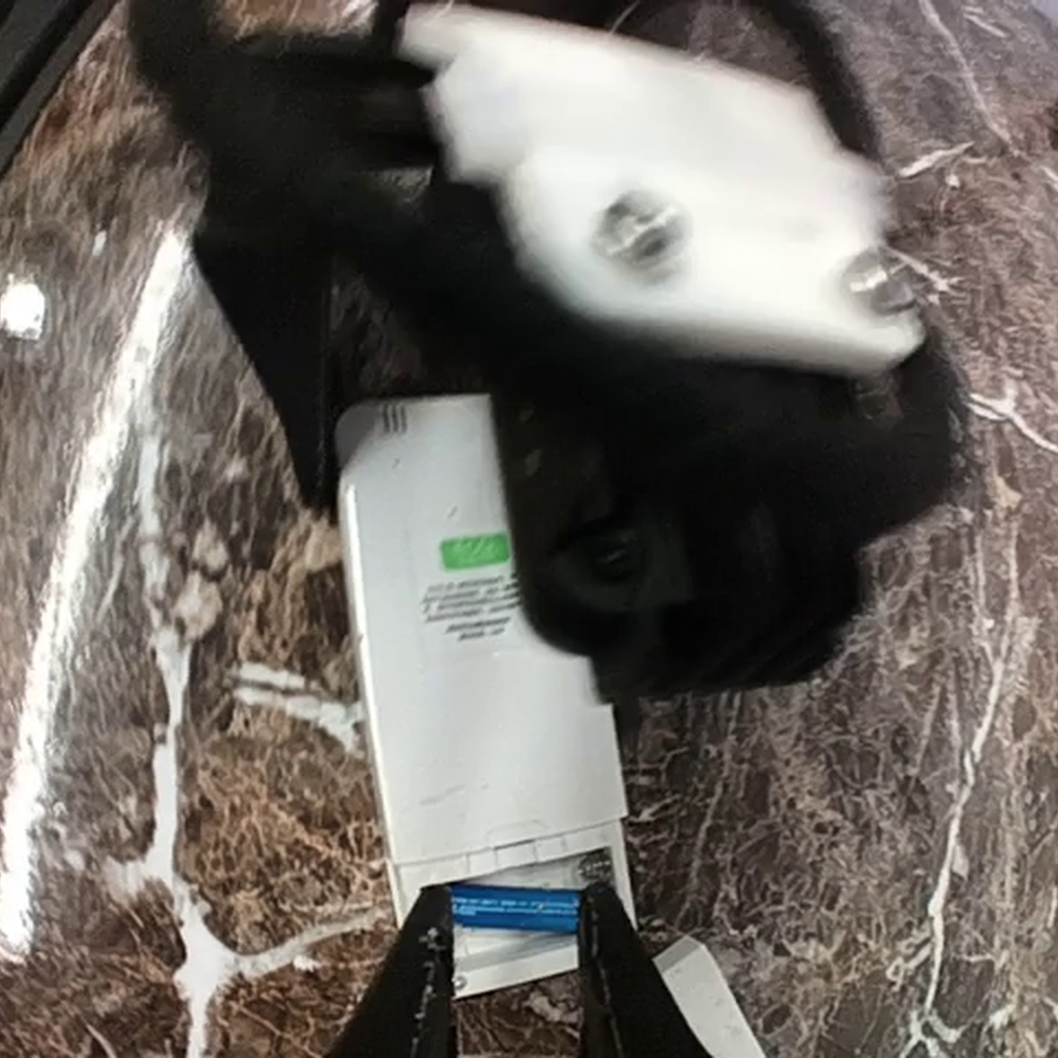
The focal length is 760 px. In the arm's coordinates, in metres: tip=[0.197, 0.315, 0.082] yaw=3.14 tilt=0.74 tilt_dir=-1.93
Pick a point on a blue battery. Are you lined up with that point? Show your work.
Blue battery: at (481, 904)
Where the gripper would land if lowered straight down: (431, 843)
Offset right in the picture ≈ 0.012 m
Offset up in the picture ≈ -0.015 m
Picture right, in the arm's axes = (cos(yaw), sin(yaw)) = (cos(3.14), sin(3.14)) = (-1.000, 0.002)
Picture up, in the arm's axes = (-sin(yaw), cos(yaw)) = (-0.002, -1.000)
Move = offset right × picture right + offset up × picture up = 0.012 × (-1.000, 0.002) + (-0.015) × (-0.002, -1.000) = (-0.012, 0.015) m
New position = tip + move = (0.197, 0.315) + (-0.012, 0.015) = (0.185, 0.330) m
Distance to move = √((-0.012)² + 0.015²) = 0.019 m
Lined up (within 0.02 m)? 0.019 < 0.02, so yes
